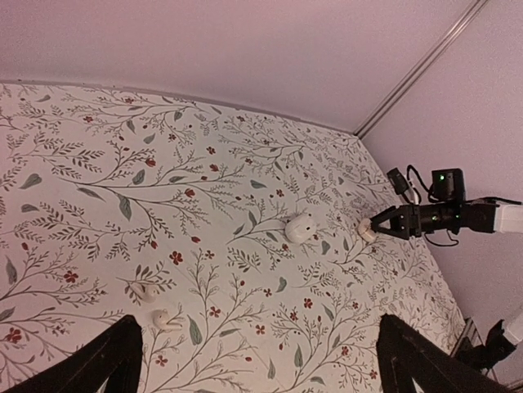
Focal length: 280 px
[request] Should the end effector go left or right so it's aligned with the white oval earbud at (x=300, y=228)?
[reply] right
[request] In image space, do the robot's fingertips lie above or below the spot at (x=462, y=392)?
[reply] above
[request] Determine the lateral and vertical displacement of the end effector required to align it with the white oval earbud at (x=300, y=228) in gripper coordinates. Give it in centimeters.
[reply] right: 6.3, then down: 14.9
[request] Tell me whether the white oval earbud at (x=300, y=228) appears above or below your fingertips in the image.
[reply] above
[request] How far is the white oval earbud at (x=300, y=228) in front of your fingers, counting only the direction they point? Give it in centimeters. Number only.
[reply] 30.4
